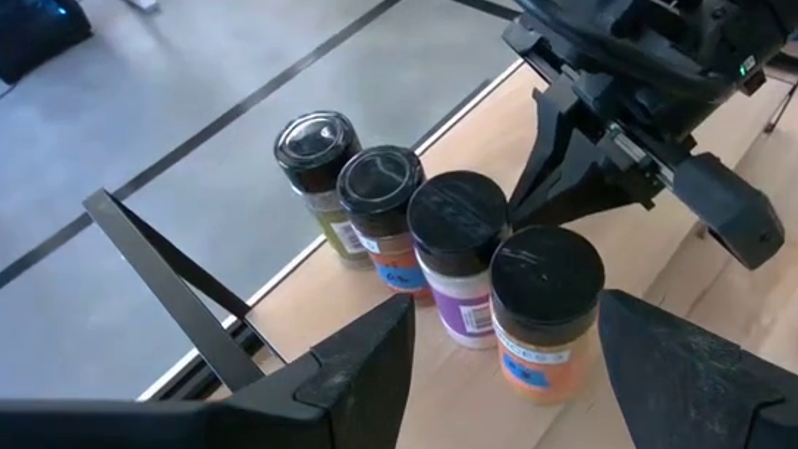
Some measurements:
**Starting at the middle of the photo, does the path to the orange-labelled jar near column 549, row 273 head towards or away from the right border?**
towards

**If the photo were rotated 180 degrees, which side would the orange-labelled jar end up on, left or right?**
left

